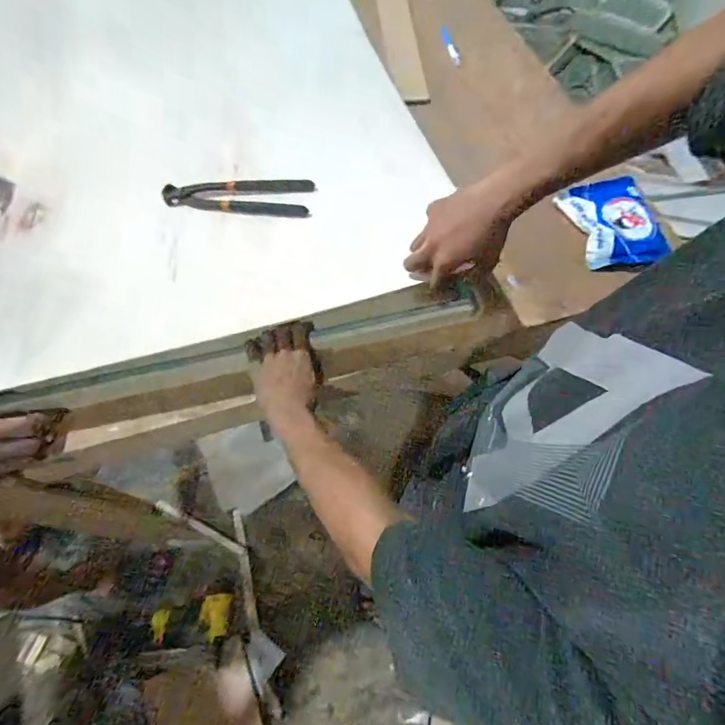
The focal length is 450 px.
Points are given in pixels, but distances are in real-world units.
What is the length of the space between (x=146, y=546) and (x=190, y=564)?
13.1 cm

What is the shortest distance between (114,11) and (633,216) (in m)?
1.667

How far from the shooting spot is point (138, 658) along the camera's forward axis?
1.150 m

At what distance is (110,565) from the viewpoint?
4.065 ft

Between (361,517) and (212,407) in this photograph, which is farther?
(212,407)

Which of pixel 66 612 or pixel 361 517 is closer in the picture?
pixel 361 517

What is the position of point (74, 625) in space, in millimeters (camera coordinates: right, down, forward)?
(-751, 685, 1177)

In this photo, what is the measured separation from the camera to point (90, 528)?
1.233 m

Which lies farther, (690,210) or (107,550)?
(107,550)

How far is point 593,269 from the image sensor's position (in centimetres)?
72.4

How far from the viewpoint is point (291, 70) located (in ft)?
4.357

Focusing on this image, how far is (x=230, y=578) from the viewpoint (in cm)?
128.3

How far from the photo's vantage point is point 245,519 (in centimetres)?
136.7

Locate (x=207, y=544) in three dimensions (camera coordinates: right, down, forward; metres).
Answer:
(-0.449, 0.529, 1.312)

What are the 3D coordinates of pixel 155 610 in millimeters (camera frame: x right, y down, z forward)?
(-562, 672, 1224)

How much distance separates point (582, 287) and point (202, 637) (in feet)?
4.056

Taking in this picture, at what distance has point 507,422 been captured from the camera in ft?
1.302

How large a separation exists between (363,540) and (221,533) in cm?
112.3

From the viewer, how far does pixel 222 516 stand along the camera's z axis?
4.444 ft

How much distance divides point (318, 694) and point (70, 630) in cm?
66.4

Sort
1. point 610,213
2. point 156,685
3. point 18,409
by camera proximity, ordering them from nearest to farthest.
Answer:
point 18,409, point 610,213, point 156,685

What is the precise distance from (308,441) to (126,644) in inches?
42.75

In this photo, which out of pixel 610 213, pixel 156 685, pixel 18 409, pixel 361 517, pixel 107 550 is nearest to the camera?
pixel 361 517
